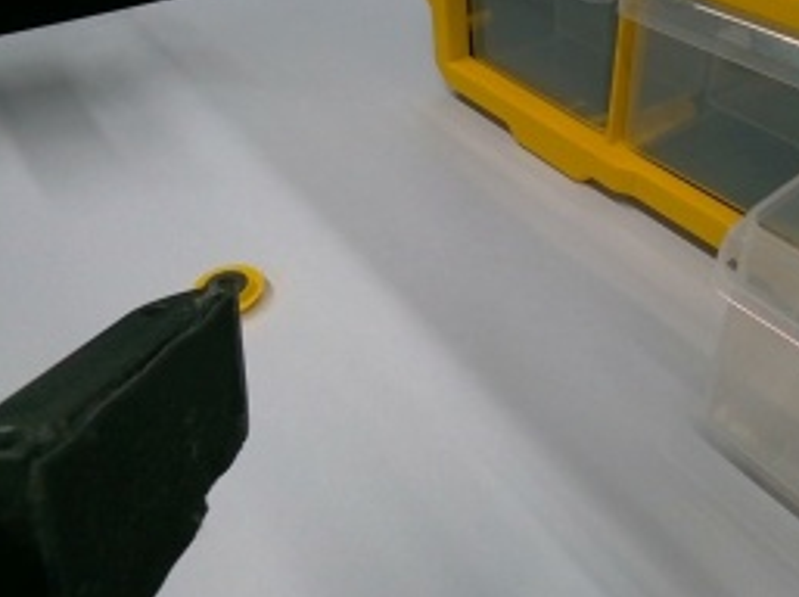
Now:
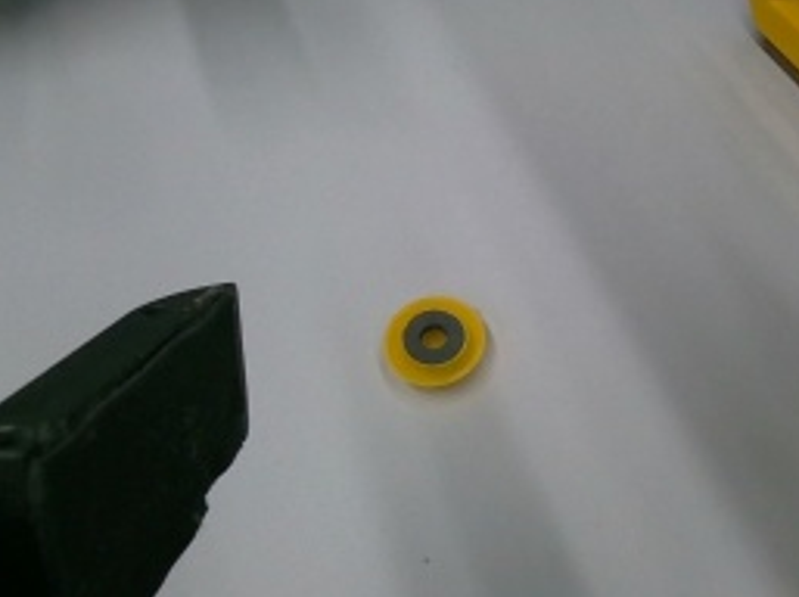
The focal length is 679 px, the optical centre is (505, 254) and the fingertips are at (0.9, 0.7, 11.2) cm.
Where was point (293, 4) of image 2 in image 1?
[104, 122]
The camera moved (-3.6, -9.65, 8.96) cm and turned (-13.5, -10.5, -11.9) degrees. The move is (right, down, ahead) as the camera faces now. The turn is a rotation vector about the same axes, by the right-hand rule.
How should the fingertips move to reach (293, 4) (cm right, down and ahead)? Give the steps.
Match in image 1: (104, 122)
Lens distortion: small
Corrected for the turn = (104, 122) rotated by (13.5, 10.5, 11.9) degrees = (281, -106)
Shift in y = -106 - 4 = -110 px
Pixels from centre = -106 - 254 = -360 px
Depth = (focal length * move down - pixels from centre * move ahead) / shift = (679 * (-9.65) - (-360) * 8.96) / (-110) = (-6552.35 - (-3225.6)) / (-110) = -3326.75 / (-110) = 30.2 cm
Right of the camera = (x - centre x) * depth / focal length = (293 - 505) * 30.2 / 679 = -9.4 cm
Down from the camera = (y - centre y) * depth / focal length = (4 - 254) * 30.2 / 679 = -11.1 cm
Offset = (right, down, depth) - fingertips = (-9.4, -11.1, 30.2) - (0.9, 0.7, 11.2) = (-10.3, -11.8, 19.0) cm
Would closing now pinch that exact spot? no
